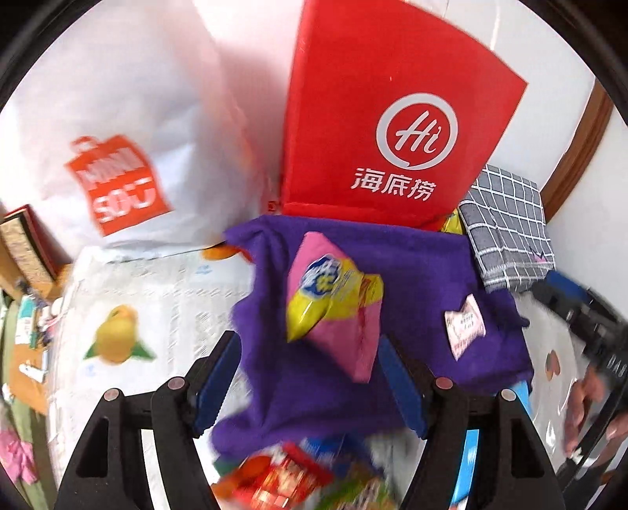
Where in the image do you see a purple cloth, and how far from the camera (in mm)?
[412, 271], 278 mm

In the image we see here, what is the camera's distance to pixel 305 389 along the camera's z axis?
18.3 cm

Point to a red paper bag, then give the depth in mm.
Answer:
[393, 118], 164 mm

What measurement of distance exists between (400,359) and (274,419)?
0.11 metres

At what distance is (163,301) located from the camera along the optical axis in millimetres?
212

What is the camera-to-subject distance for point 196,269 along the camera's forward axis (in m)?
0.24

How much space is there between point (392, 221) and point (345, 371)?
0.593ft

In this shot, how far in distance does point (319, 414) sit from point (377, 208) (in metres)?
0.22

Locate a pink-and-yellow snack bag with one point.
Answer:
(334, 298)

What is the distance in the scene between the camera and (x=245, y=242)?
23.4cm

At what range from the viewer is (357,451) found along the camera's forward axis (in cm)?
13.3

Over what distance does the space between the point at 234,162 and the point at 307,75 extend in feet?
0.32

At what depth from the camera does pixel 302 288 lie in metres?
0.19

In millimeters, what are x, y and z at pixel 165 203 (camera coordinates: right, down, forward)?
(-118, -57, 167)

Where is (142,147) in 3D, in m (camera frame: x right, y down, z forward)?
(-0.117, -0.088, 0.122)

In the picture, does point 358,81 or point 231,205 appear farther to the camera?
point 231,205

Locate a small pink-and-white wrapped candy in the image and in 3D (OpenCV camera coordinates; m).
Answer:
[465, 326], at (0.177, 0.061, 0.228)

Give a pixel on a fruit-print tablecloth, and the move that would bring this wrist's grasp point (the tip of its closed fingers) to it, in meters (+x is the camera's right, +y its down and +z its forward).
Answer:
(137, 314), offset (-0.174, 0.008, 0.067)

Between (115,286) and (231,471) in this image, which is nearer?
(231,471)

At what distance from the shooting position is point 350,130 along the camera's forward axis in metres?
0.17

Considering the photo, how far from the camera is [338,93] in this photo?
0.475 ft

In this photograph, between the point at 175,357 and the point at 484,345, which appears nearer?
the point at 175,357

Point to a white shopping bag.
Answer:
(118,137)
